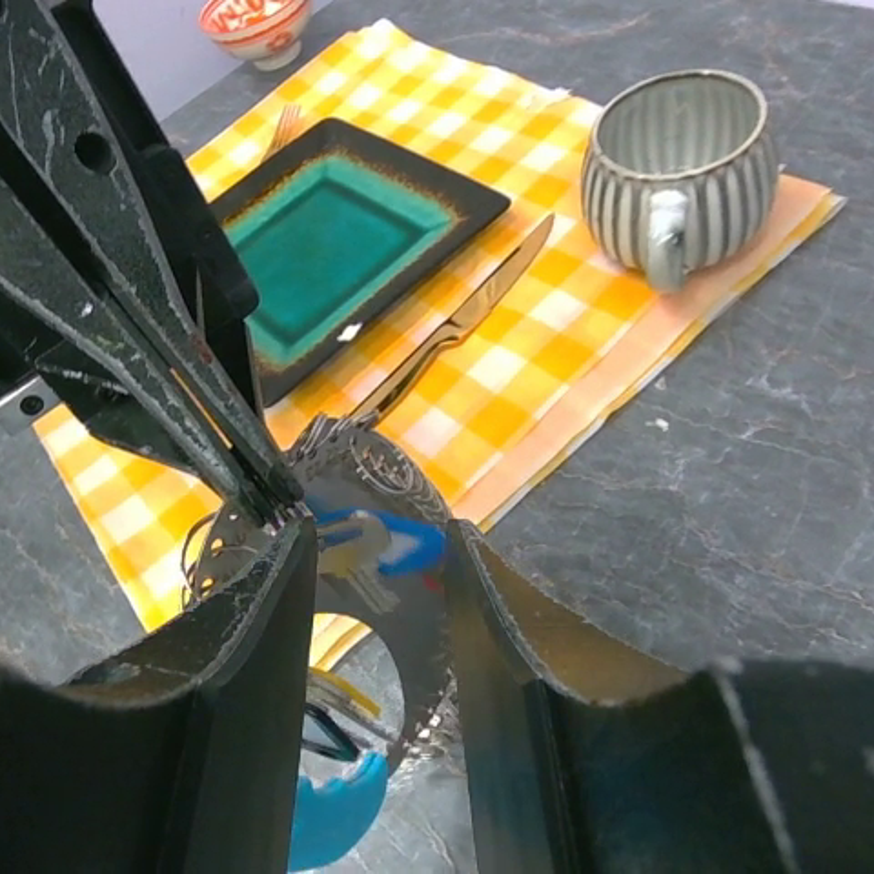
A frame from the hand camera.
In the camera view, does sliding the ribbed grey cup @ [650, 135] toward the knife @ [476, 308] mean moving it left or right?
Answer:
left
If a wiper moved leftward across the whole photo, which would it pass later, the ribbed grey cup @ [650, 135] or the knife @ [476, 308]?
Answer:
the knife
